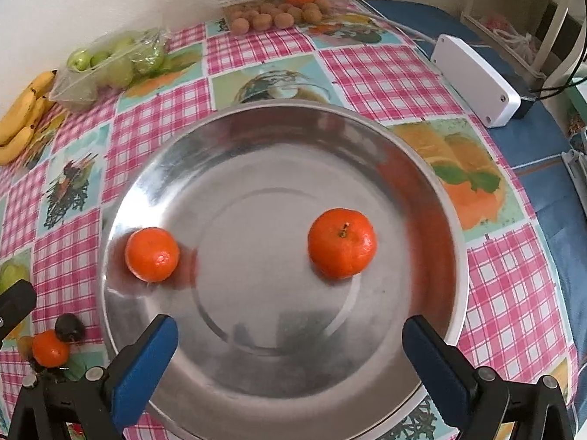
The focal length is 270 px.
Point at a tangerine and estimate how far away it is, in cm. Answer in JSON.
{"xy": [341, 237], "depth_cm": 14.0}
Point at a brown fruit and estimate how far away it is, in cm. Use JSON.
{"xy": [263, 21], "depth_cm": 26.6}
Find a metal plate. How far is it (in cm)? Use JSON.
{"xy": [290, 366], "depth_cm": 15.2}
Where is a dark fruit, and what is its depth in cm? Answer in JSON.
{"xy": [71, 329], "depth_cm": 15.2}
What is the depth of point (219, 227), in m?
0.187
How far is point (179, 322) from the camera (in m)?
0.166
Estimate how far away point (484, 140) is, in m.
0.195
